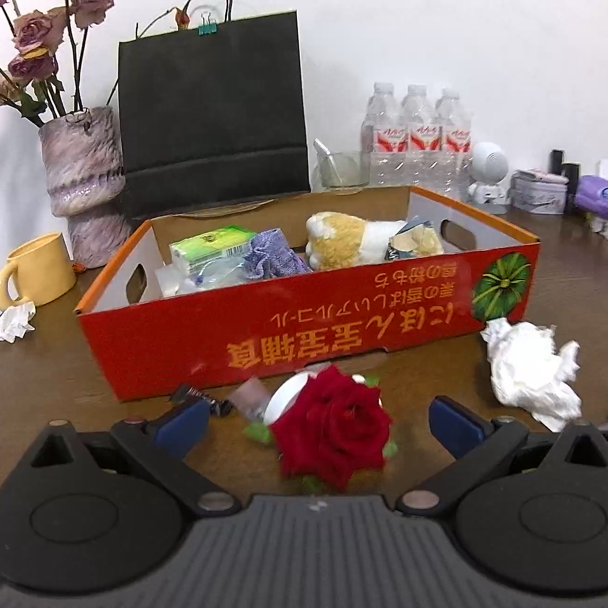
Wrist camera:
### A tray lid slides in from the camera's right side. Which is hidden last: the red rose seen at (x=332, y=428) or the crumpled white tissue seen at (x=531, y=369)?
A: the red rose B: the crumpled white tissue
A: the red rose

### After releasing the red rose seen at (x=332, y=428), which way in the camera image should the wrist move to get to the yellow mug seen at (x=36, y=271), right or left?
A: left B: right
A: left

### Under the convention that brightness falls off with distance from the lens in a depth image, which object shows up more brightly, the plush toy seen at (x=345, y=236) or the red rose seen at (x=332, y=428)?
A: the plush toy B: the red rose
B: the red rose

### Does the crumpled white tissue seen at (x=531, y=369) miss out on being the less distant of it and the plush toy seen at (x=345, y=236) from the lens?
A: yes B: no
B: no

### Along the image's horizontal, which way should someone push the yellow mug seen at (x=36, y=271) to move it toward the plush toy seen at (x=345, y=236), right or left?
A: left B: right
B: right

